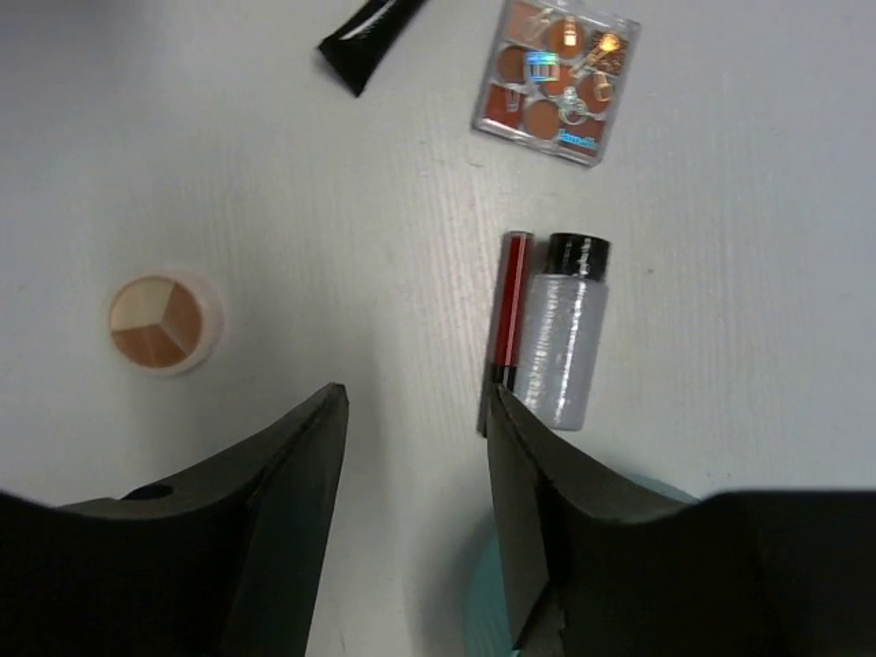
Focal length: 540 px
direction to move the black tube to reach the black cap at 576,253, left or right: right
The black tube is the target; the vertical direction the round compact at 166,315 needs to travel in the image is up.
To place the white bottle at the round compact, the robot would have to move it horizontally to the left in the image.
